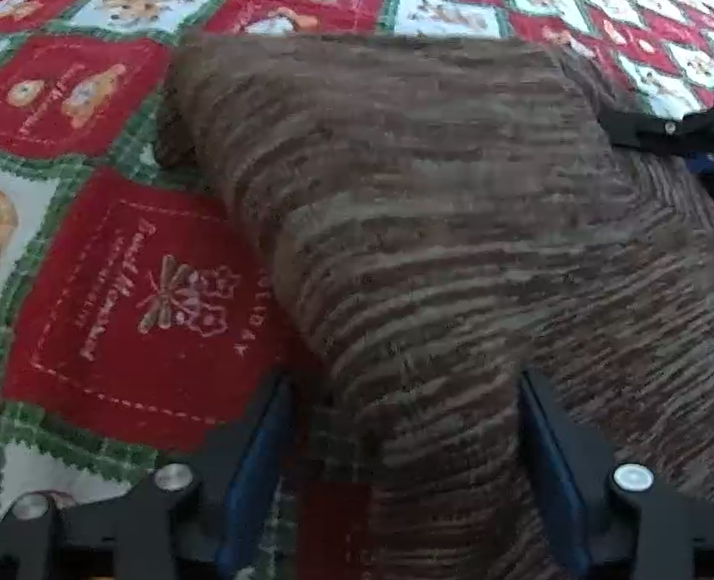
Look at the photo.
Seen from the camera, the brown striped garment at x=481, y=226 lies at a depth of 140 mm.
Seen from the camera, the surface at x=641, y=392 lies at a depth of 126 mm.
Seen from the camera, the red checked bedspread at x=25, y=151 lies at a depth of 169 mm.
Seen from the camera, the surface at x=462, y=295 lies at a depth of 122 mm.
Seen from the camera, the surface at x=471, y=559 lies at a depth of 100 mm.
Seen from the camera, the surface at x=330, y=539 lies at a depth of 122 mm.
